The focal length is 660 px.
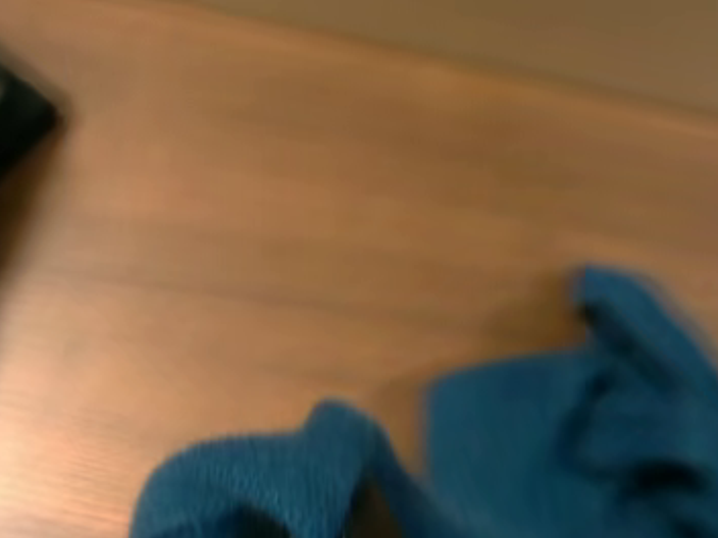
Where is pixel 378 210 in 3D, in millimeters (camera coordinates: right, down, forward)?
(12, -39, 446)

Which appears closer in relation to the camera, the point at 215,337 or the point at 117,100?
the point at 215,337

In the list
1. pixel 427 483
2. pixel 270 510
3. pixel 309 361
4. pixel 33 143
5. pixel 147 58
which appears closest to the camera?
pixel 270 510

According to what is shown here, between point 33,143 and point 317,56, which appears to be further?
point 317,56

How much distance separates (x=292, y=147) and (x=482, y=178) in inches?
5.35

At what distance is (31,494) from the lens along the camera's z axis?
0.329m

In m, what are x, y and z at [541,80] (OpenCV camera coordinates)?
(0.144, -0.150, 0.529)

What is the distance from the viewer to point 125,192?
0.421m

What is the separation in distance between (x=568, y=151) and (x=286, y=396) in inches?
11.07

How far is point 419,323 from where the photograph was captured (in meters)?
0.411

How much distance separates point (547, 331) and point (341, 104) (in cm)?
21.6

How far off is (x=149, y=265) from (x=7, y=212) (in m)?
0.098

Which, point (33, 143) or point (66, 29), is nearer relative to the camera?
point (33, 143)

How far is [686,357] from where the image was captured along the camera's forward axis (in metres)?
0.407

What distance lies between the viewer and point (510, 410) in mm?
382

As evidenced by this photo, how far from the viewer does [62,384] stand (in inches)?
14.07

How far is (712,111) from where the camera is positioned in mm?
539

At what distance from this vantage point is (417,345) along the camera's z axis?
404 mm

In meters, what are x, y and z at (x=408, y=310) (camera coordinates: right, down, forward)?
(0.030, 0.026, 0.415)

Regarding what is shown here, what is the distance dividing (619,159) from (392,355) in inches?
9.58

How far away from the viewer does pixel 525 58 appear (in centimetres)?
51.6

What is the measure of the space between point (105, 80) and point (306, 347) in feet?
0.806

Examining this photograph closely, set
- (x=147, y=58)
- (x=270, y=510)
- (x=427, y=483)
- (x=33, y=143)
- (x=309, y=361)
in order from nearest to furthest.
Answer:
1. (x=270, y=510)
2. (x=427, y=483)
3. (x=309, y=361)
4. (x=33, y=143)
5. (x=147, y=58)
